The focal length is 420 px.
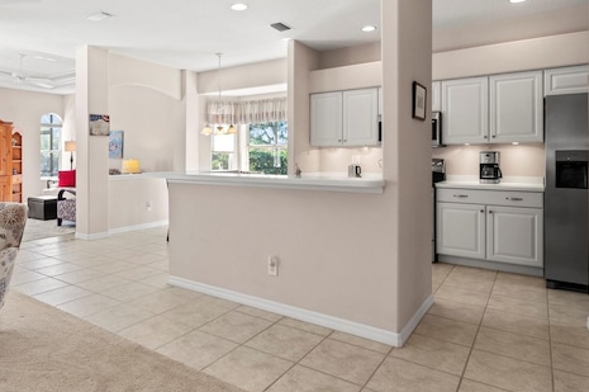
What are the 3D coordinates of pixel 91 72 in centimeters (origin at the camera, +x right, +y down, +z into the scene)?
(-296, -179, 583)

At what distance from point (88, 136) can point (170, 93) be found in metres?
1.93

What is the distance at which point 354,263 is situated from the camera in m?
2.85

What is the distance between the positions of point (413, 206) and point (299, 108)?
3.20 m

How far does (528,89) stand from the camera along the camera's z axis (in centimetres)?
468

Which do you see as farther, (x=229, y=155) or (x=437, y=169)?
(x=229, y=155)

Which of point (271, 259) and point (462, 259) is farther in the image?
point (462, 259)

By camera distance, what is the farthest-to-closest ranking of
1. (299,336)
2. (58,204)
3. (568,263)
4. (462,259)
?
1. (58,204)
2. (462,259)
3. (568,263)
4. (299,336)

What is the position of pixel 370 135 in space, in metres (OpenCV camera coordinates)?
(0.96, -0.79, 5.58)

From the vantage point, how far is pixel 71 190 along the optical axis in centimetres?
707

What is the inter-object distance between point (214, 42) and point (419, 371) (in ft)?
16.0

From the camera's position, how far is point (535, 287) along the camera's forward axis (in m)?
4.11

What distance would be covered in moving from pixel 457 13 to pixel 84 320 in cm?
471

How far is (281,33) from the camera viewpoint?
539 cm

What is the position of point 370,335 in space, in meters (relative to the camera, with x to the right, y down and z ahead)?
(0.48, 0.91, 2.79)

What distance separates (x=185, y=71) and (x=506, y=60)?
5.08m

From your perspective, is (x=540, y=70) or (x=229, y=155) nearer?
(x=540, y=70)

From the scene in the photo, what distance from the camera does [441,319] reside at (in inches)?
126

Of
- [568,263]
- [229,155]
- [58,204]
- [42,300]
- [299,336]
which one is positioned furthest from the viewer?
[229,155]

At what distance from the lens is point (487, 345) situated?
109 inches

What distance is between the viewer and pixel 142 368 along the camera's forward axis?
2250 mm

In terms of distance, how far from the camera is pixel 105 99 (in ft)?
20.0

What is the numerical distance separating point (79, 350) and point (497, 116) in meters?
4.62
